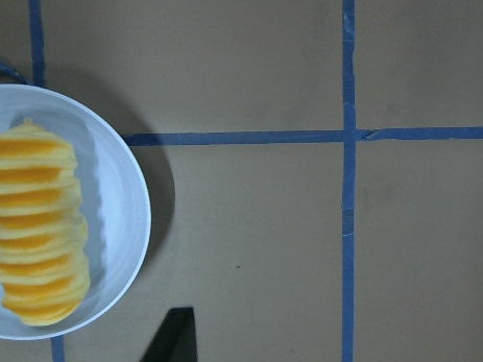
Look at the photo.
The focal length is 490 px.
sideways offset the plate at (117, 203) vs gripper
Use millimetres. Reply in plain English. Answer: About 163 millimetres left, I think.
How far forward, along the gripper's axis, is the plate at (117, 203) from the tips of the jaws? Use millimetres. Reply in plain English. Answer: About 232 millimetres along the axis.
